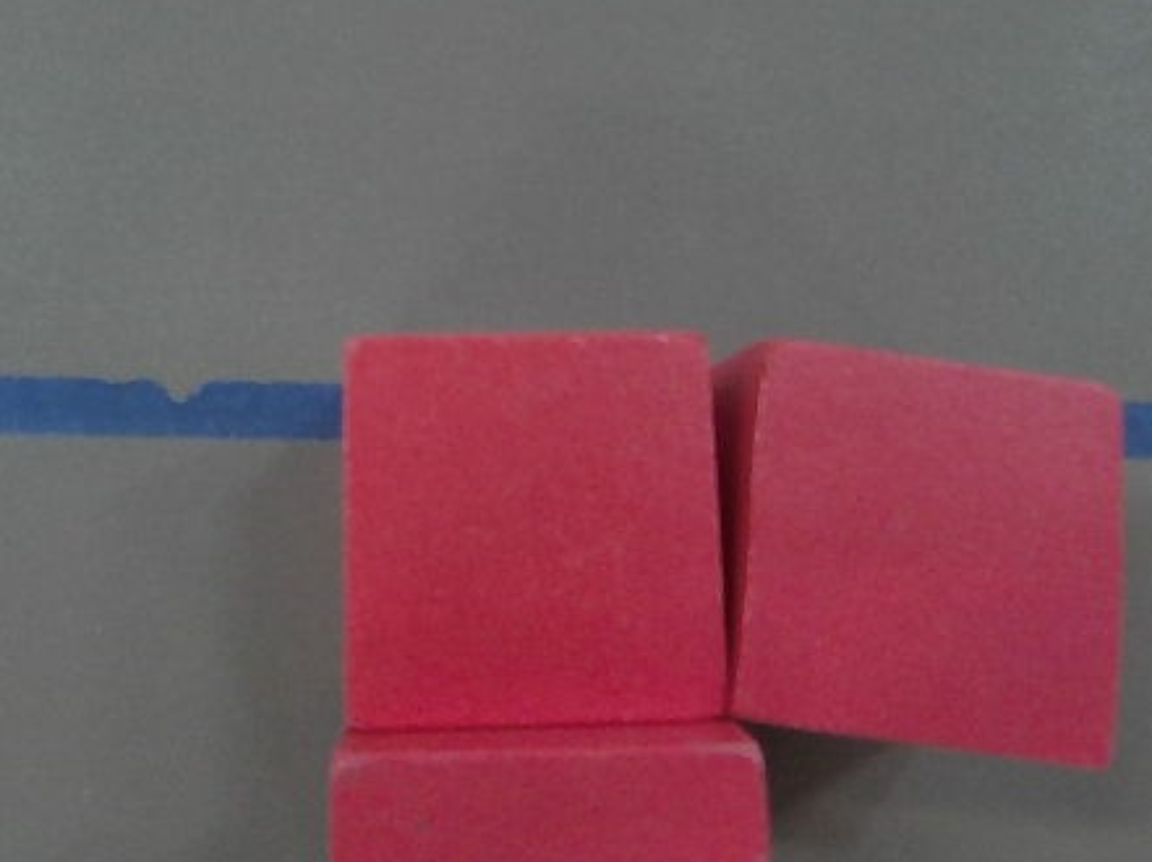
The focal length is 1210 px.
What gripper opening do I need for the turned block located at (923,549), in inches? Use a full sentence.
The width of the turned block located at (923,549) is 2.1 inches.
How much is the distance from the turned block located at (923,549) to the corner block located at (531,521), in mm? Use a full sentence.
The direct distance between the turned block located at (923,549) and the corner block located at (531,521) works out to 53 millimeters.
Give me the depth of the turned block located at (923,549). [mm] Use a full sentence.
Measured from the camera, the turned block located at (923,549) is 162 millimeters away.
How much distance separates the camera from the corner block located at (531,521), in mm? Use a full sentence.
The z-distance from the camera to the corner block located at (531,521) is 161 millimeters.
